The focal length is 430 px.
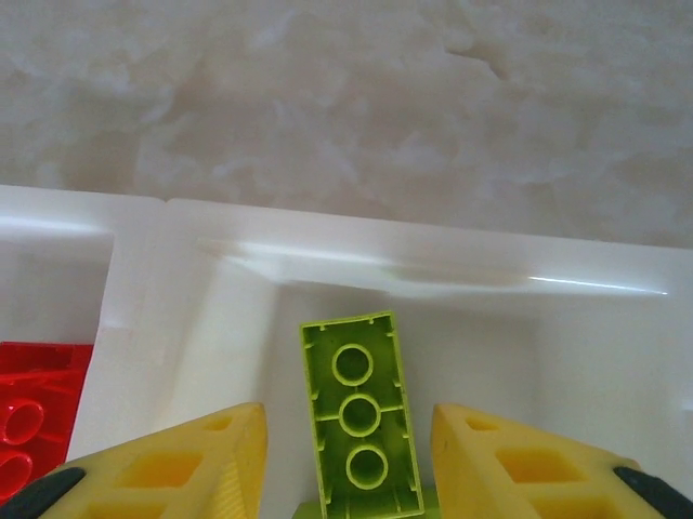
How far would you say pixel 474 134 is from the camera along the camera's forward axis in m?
0.18

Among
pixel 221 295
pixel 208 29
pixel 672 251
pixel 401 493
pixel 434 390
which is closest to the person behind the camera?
pixel 672 251

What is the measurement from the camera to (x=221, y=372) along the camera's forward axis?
4.74 inches

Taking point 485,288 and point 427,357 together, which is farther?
point 427,357

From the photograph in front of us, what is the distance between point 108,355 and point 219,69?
0.15 meters

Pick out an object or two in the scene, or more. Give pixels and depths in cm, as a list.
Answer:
- upturned lime lego (357, 422): 13.9 cm

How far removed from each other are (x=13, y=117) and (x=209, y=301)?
0.18m

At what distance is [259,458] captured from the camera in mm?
87

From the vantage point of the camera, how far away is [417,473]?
0.434 feet

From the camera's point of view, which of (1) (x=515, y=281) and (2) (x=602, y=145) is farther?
(2) (x=602, y=145)

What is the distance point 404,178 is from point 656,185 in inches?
3.88

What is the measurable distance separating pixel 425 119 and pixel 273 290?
9.6 cm

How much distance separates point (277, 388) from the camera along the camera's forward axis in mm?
164

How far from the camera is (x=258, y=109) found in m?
0.19

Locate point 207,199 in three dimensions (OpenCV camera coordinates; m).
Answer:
(-0.061, -0.028, 0.186)

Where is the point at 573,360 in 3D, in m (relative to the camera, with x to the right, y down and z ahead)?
(0.068, 0.029, 0.127)

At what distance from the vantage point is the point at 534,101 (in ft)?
0.58

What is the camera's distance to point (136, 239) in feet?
0.33
